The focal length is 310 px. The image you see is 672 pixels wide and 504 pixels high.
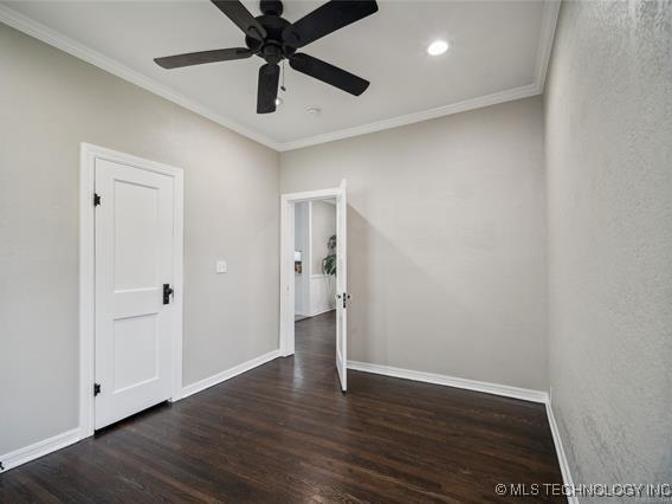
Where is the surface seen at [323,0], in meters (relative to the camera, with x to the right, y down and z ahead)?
(-0.08, -1.52, 1.85)

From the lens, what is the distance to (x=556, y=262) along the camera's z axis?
2211mm

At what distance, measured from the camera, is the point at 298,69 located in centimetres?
202

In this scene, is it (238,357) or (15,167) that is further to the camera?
(238,357)

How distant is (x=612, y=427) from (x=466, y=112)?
117 inches

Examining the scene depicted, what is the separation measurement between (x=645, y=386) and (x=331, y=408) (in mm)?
2351

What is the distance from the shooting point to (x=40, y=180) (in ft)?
6.81

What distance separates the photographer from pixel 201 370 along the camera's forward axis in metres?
3.16

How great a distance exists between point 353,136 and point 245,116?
129 centimetres

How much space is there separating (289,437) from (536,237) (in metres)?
2.75

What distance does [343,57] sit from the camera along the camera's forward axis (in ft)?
7.91

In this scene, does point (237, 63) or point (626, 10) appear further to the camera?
point (237, 63)

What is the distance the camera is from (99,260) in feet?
7.74

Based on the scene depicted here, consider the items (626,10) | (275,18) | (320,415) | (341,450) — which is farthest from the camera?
(320,415)

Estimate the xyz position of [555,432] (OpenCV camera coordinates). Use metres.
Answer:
(1.58, 1.30, 2.21)

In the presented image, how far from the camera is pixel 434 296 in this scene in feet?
10.8

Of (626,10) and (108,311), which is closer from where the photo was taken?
(626,10)

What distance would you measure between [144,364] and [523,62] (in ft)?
13.4

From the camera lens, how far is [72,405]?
2.21 metres

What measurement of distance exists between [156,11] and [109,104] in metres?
0.93

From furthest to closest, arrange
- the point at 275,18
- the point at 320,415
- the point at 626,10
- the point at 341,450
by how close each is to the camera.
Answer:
the point at 320,415 → the point at 341,450 → the point at 275,18 → the point at 626,10

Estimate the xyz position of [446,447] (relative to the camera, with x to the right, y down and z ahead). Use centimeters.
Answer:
(78, 138, 216)

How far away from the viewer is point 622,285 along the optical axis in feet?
3.13
